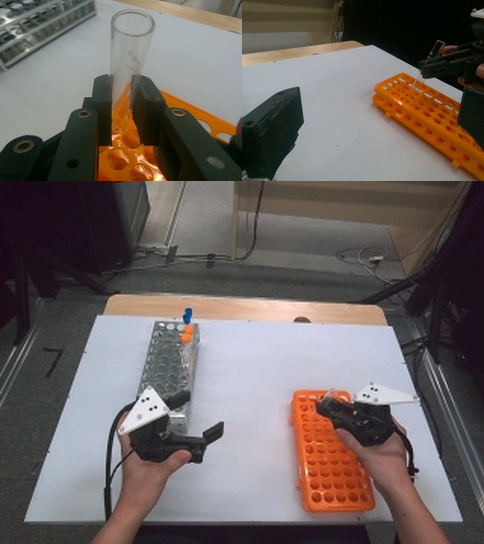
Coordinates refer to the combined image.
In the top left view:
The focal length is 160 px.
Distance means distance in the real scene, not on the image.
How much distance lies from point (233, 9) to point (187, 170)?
1668 millimetres

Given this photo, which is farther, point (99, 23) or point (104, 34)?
point (99, 23)

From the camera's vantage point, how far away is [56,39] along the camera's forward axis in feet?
1.098

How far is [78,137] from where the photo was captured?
6.0cm

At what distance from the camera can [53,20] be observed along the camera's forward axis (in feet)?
1.016

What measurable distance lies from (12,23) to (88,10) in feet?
0.567

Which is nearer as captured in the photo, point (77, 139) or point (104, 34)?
point (77, 139)

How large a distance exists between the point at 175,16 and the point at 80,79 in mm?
261

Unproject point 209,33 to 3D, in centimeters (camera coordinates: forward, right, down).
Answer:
(32.9, 17.1, -11.1)

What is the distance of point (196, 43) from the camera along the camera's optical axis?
1.019 ft

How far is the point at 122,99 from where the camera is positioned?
8.7 centimetres

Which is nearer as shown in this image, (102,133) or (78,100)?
(102,133)

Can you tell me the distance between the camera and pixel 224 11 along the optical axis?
138.8 centimetres

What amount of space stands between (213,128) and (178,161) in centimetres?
10.4

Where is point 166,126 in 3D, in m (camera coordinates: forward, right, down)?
(0.074, 0.020, 0.016)

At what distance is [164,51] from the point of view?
0.301 m

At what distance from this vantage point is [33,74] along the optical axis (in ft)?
0.901
